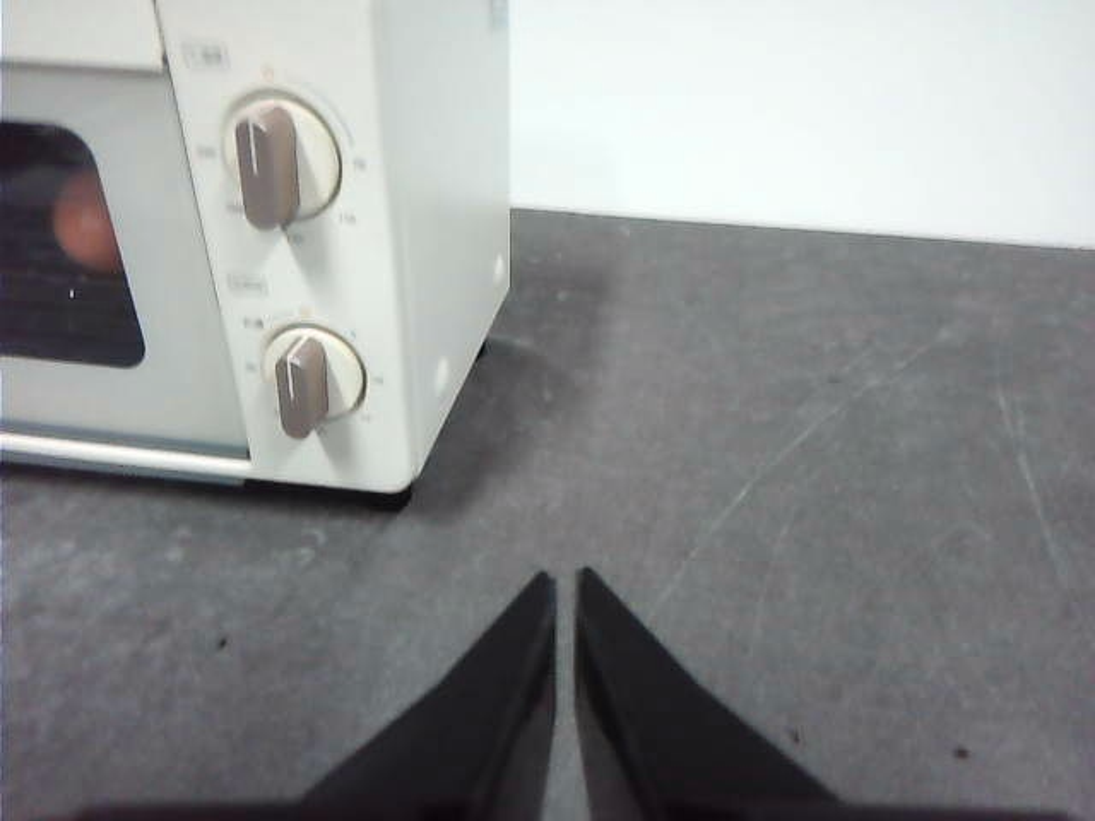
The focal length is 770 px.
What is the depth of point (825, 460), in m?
0.377
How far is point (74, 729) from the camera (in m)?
0.235
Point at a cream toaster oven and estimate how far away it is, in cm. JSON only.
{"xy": [257, 189], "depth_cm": 22.3}
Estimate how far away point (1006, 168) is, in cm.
63.1
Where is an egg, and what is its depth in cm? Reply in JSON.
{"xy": [81, 223], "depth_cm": 26.1}
